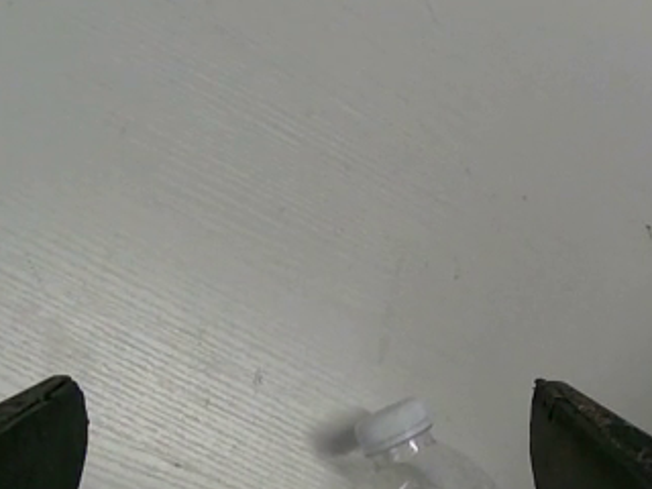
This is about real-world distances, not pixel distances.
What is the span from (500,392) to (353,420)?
8.3 centimetres

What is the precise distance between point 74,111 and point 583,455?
298 millimetres

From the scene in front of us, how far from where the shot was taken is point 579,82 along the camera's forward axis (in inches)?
18.98

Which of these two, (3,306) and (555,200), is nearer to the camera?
(3,306)

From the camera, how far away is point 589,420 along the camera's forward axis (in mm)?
116

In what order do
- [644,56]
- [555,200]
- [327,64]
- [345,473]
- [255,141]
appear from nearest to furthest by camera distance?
[345,473] < [255,141] < [327,64] < [555,200] < [644,56]

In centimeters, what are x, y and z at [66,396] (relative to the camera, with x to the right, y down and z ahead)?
(-4.5, 2.7, 13.8)

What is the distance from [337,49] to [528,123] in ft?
0.39

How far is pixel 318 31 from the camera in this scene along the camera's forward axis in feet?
1.38

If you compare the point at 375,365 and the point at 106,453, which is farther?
the point at 375,365

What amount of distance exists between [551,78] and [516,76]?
25 millimetres

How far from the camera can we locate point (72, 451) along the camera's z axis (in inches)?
5.51

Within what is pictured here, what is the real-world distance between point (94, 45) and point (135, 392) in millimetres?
158

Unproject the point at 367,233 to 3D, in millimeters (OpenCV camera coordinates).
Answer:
(21, -5, 396)

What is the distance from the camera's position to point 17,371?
1.034 feet

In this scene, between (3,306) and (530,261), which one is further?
(530,261)

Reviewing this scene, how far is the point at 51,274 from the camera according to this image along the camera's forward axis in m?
0.33

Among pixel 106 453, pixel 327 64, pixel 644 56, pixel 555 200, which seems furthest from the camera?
pixel 644 56

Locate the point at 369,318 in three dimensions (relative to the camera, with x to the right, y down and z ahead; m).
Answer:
(0.021, 0.036, 0.383)

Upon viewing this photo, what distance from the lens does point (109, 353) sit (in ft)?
1.08

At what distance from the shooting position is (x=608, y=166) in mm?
472

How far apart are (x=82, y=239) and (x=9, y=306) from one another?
4.1 cm

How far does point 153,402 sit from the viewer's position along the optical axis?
0.33m
